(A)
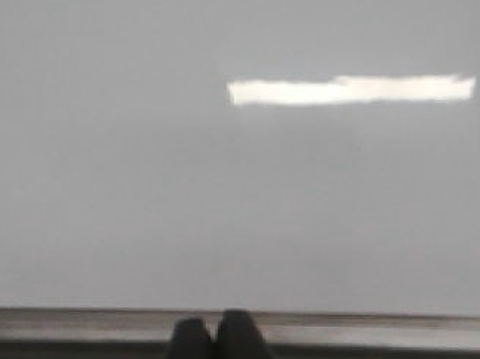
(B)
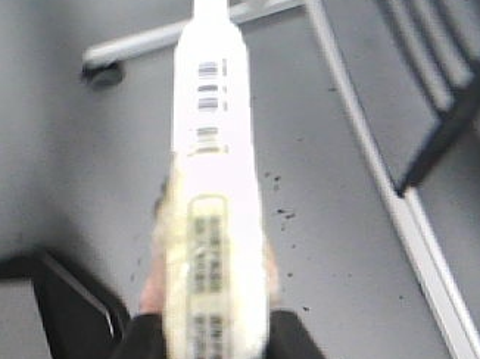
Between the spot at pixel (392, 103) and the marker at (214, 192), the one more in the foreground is the marker at (214, 192).
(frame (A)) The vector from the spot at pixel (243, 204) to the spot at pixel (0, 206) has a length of 13 cm.
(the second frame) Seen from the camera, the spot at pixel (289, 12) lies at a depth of 122 cm.
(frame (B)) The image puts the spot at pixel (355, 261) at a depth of 111 cm.
